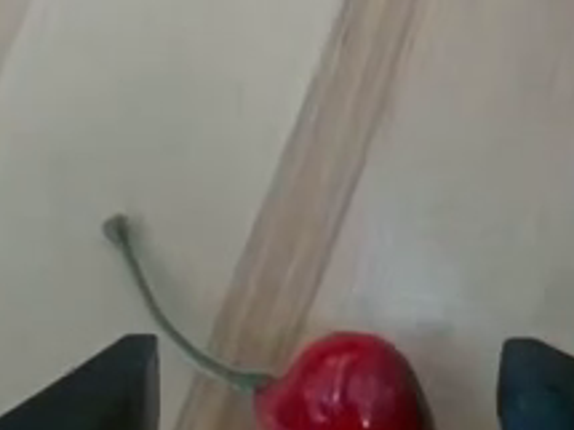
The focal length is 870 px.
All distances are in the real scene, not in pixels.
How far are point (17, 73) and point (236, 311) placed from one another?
0.049 metres

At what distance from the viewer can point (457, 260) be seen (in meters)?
0.131

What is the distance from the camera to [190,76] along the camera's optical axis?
5.18 inches

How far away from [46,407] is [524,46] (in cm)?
9.1

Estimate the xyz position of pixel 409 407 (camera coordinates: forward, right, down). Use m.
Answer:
(0.120, 0.017, 0.027)

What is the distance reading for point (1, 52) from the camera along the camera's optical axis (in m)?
0.130

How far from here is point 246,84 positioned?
5.19 inches

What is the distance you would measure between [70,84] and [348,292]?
5.2 cm

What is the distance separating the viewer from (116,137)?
0.130 metres

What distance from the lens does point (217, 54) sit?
0.433ft

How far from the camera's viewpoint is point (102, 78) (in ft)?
0.429

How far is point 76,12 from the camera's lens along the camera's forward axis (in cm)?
13.1

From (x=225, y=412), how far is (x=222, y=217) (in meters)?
0.029

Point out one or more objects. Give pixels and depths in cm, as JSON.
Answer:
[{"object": "red cherry", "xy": [351, 417], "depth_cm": 11.7}]

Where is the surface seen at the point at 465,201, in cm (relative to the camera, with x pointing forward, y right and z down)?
(13.2, 2.7, -0.2)
